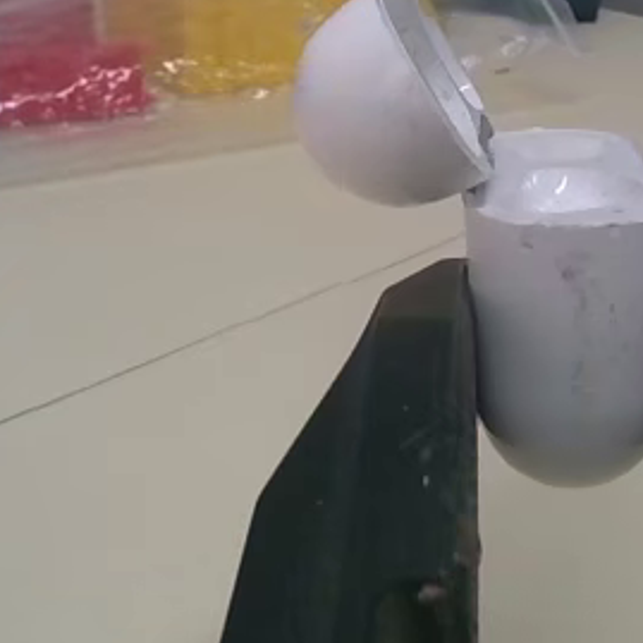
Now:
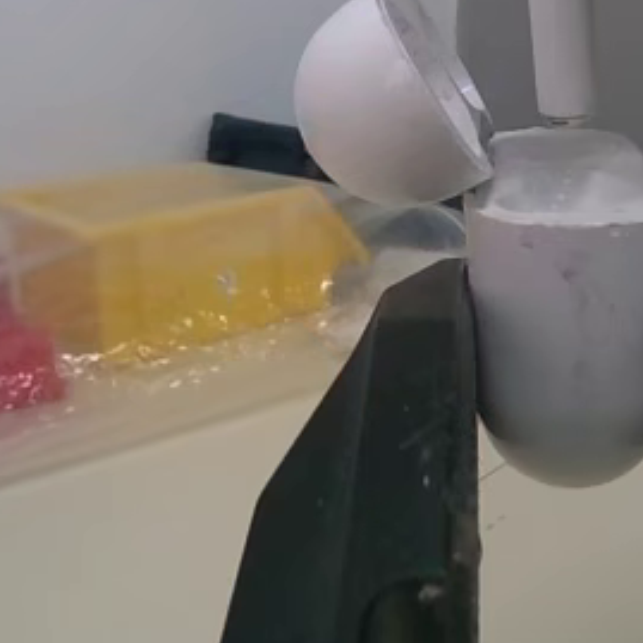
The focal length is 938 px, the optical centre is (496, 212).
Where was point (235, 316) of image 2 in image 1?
hidden
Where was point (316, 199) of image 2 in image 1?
out of view
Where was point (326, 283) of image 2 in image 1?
hidden
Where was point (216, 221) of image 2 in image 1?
out of view
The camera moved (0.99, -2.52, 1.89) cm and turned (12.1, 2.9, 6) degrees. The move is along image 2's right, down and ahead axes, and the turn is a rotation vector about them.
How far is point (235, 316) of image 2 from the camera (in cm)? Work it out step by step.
Same point in image 1: hidden, so can't triangulate
Depth by eye ≈ 49.9 cm
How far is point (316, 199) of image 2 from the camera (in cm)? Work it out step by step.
Same point in image 1: out of view, so can't triangulate
Depth by eye ≈ 56.0 cm
